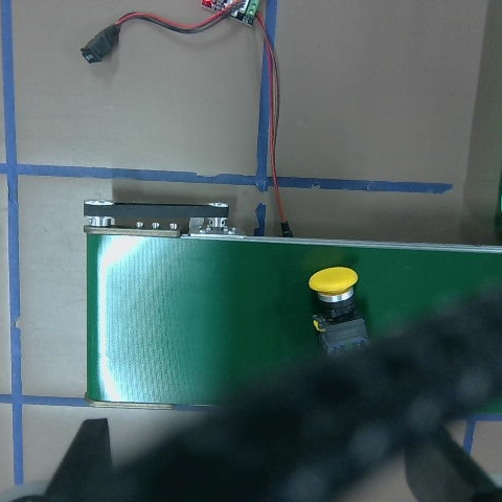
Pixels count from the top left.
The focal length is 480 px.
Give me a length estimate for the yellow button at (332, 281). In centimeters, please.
4.1 centimeters.

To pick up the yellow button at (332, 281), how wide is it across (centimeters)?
2.2 centimeters.

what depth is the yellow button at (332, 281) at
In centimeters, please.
40.2 centimeters.

